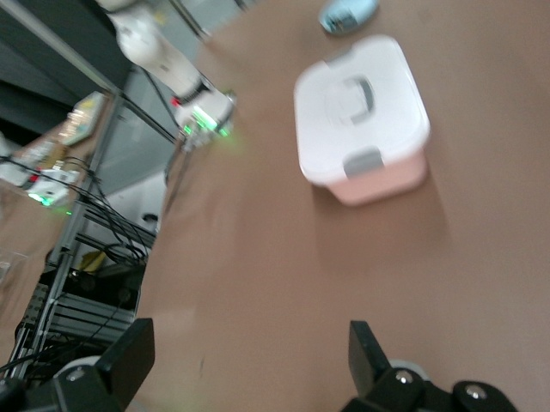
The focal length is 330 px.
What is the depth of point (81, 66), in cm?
157.4
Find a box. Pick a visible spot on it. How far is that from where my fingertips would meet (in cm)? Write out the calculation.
Where the fingertips would meet: at (255, 328), depth ≈ 16.4 cm
Box: at (363, 124), depth ≈ 60.7 cm
Forward = object depth − fingertip depth = 60.7 − 16.4 = 44.3 cm
Right of the fingertips ≈ 16.9 cm
Down from the fingertips ≈ -21.2 cm
Total distance = √(forward² + right² + down²) = √(44.3² + 16.9² + (-21.2)²) = 51.9 cm
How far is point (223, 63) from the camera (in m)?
1.374
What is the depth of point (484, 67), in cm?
71.1
